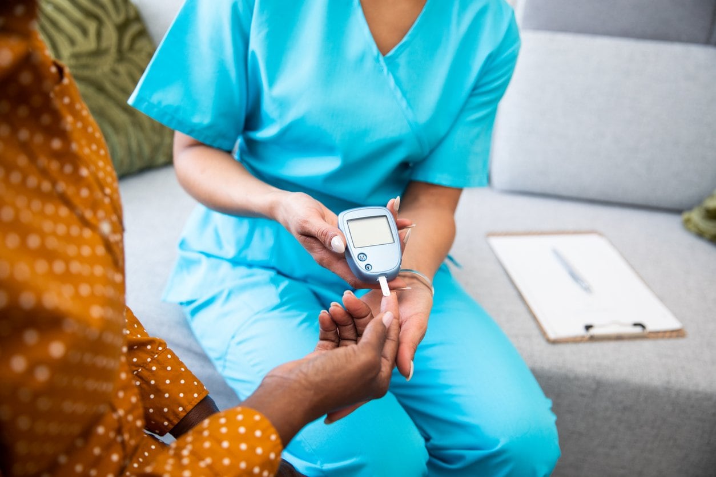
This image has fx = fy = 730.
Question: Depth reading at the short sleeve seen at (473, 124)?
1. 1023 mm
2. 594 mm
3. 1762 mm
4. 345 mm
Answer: 1.

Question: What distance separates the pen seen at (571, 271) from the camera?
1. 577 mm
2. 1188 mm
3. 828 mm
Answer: 2.

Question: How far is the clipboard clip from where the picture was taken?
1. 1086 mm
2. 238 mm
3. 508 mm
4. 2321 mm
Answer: 1.

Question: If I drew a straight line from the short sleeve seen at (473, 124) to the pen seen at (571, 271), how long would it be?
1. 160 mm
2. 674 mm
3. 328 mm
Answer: 3.

